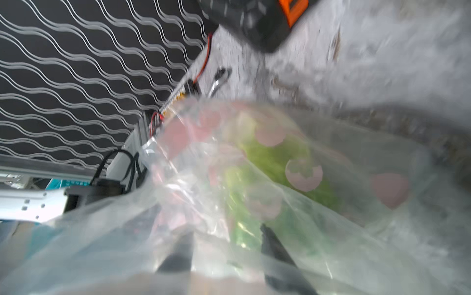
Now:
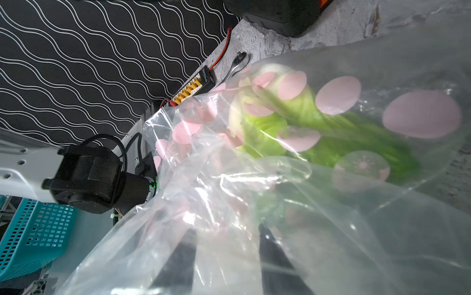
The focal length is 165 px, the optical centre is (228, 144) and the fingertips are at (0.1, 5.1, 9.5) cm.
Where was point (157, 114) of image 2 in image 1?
[151, 141]
